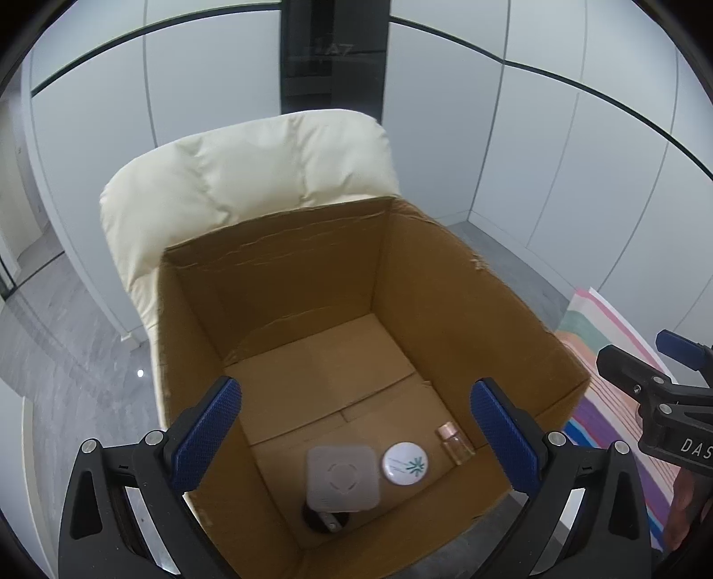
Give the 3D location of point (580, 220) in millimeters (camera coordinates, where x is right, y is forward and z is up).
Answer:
(1057, 914, 374)

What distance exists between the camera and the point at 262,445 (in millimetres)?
298

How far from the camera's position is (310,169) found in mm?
426

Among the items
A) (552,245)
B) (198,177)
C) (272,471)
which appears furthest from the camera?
(552,245)

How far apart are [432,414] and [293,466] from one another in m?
0.20

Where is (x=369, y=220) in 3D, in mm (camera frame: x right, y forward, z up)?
(18, 327, 99)

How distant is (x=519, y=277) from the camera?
1.21 meters

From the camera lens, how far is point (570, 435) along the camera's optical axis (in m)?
0.27

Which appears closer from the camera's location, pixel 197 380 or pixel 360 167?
pixel 197 380

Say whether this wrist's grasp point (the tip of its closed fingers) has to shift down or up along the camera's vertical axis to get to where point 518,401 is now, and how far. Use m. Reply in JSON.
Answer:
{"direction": "down", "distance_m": 0.068}

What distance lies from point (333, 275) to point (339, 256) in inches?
1.20

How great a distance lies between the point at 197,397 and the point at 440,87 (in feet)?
4.03

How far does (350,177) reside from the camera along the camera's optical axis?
438 millimetres

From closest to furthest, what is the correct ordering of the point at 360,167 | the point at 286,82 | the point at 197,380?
the point at 197,380 → the point at 360,167 → the point at 286,82

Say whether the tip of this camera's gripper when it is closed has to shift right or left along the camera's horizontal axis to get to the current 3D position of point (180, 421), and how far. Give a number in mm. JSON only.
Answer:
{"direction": "left", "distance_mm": 56}

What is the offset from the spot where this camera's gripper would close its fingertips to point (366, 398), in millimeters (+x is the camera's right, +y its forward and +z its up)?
(16, 227, -99)

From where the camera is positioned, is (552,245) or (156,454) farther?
(552,245)

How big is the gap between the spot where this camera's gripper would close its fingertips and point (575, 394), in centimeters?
18.3

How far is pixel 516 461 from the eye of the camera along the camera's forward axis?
63mm

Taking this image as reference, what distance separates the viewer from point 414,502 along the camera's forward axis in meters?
0.24

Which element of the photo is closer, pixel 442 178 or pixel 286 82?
pixel 286 82

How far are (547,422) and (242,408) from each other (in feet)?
1.15

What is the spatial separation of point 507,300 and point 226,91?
2.610 ft

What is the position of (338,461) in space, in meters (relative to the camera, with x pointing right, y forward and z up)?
(-0.018, 0.269, -0.180)

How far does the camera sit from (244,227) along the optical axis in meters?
0.25

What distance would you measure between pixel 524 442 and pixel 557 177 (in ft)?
4.61

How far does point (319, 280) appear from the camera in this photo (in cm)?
36.3
